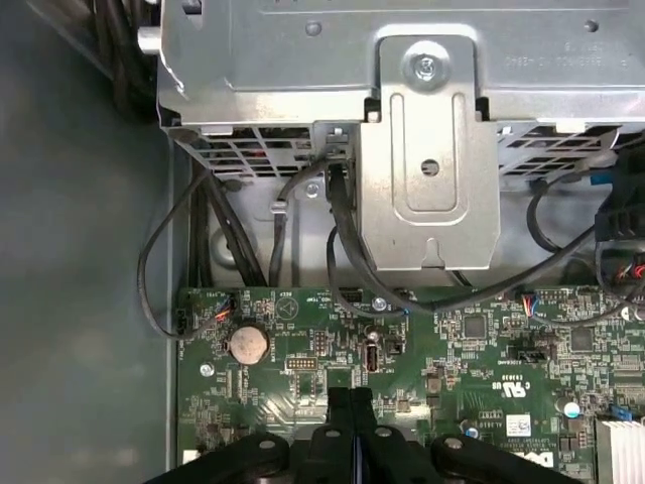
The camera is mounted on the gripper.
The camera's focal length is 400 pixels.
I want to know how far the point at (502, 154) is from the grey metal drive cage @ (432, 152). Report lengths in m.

It comes to 0.066 meters.

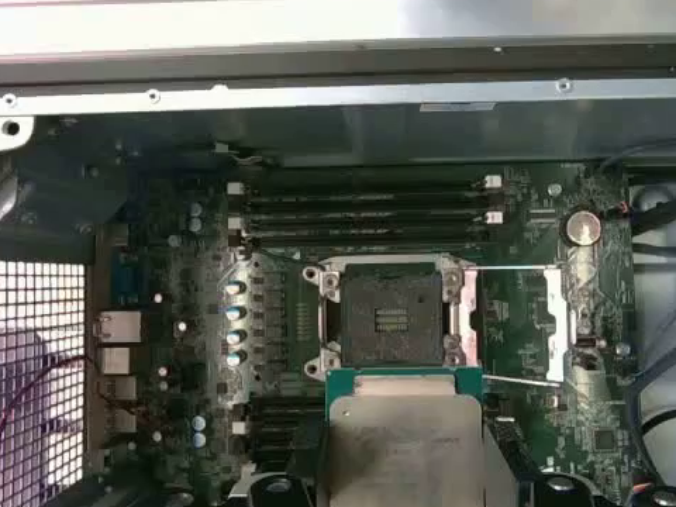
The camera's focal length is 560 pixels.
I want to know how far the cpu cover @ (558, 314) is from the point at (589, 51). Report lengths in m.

It comes to 0.182 meters.

